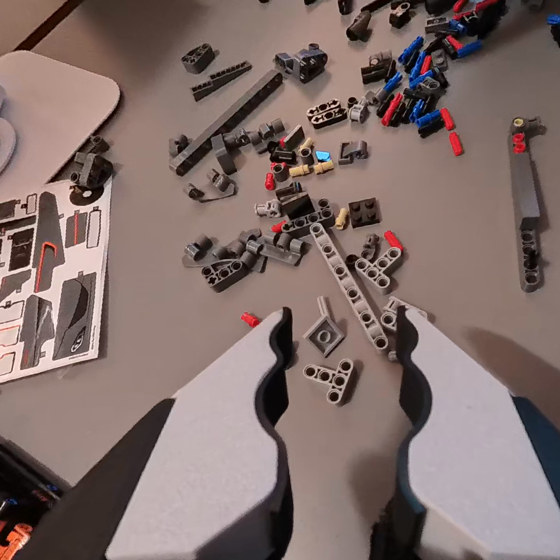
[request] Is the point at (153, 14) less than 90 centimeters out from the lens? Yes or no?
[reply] yes
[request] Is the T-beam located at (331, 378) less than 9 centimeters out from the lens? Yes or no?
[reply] no
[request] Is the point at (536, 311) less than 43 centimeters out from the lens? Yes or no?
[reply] yes
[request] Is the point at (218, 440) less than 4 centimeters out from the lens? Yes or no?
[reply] no
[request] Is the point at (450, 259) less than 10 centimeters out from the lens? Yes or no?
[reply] no
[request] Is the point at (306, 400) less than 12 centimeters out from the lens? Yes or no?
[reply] no
